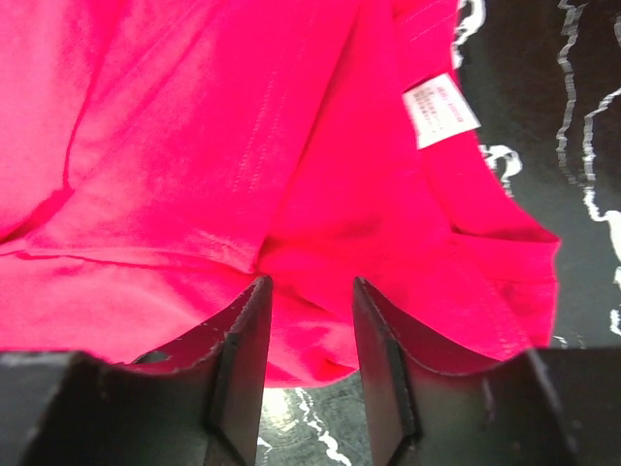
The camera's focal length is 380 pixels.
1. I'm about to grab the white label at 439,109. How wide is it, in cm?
Best guess: 2.1 cm.
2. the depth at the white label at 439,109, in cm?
Looks like 14.9 cm.
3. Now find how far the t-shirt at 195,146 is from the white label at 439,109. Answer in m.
That's roughly 0.102 m.
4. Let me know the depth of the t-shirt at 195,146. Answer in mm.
It's 163 mm away.
